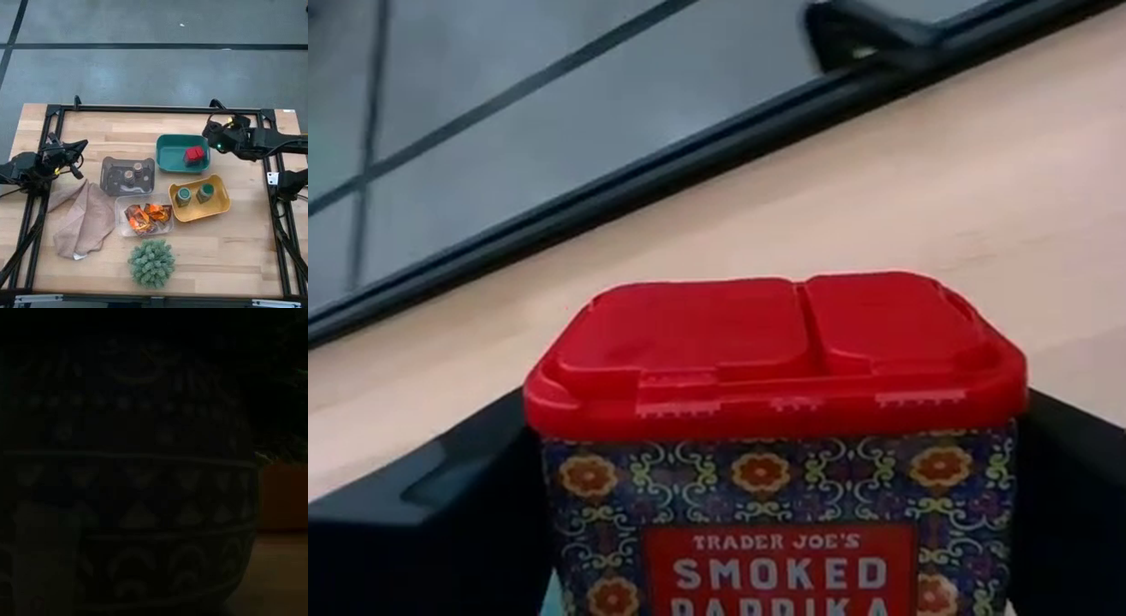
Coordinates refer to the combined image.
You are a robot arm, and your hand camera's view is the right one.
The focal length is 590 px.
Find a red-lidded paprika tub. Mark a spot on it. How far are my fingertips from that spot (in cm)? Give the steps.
Where the fingertips would meet: pixel (766, 392), depth ≈ 10.9 cm
Red-lidded paprika tub: pixel (777, 444), depth ≈ 6.9 cm
Forward = object depth - fingertip depth = 6.9 - 10.9 = -4.0 cm
Right of the fingertips ≈ -0.3 cm
Down from the fingertips ≈ 0.0 cm
Distance = √(forward² + right² + down²) = √((-4.0)² + (-0.3)² + 0.0²) = 4.0 cm
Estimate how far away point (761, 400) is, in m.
0.068
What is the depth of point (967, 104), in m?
0.297
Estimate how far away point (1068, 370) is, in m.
0.240
